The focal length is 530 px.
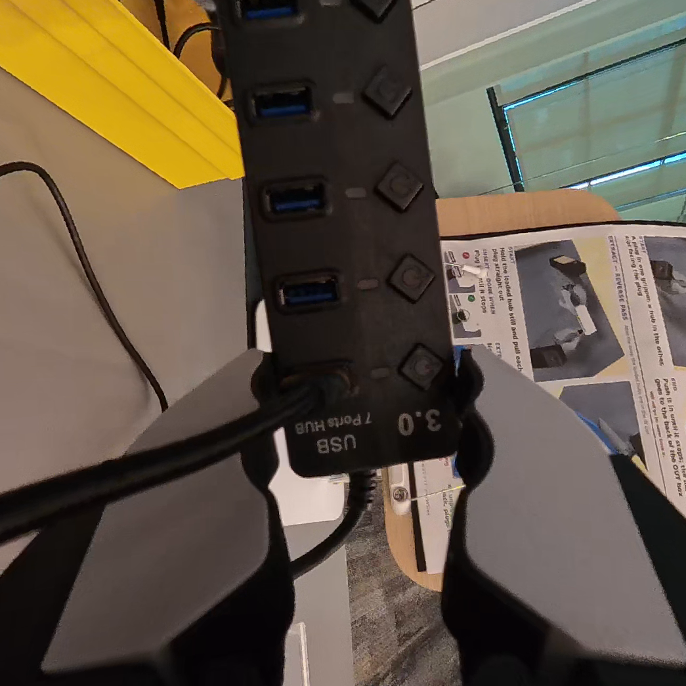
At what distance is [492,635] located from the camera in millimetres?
67

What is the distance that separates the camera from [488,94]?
13.322ft

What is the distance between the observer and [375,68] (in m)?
0.128

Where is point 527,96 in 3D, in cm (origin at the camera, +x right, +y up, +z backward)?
(146.1, 188.7, -418.5)

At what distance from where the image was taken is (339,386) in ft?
0.414

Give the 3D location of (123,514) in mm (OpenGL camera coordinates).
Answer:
(-33, -27, -82)

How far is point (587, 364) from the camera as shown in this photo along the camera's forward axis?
0.436 m

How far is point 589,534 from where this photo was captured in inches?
2.88

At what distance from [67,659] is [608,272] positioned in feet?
1.598

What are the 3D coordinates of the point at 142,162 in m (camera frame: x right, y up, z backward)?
(-0.149, 0.134, -0.426)

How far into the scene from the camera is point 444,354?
0.132 metres

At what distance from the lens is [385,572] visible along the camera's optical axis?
2408 mm

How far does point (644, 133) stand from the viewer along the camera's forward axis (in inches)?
185.22
